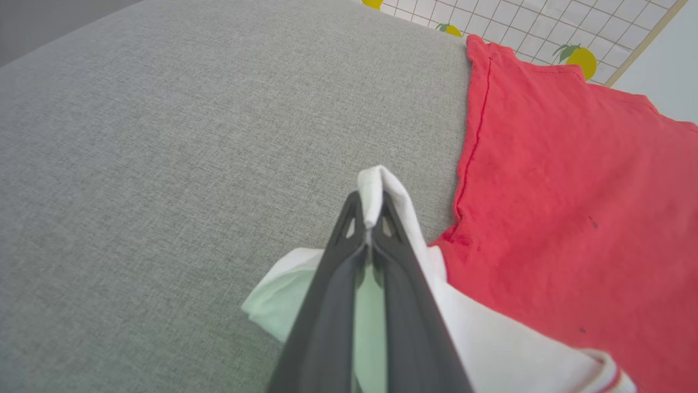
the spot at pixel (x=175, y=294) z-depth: 12.9 cm
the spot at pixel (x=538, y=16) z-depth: 65.4 cm
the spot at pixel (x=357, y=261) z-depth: 7.7 cm
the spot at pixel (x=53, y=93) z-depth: 18.8 cm
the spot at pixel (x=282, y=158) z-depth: 17.4 cm
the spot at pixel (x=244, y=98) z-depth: 20.0 cm
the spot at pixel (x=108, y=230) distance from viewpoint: 14.1 cm
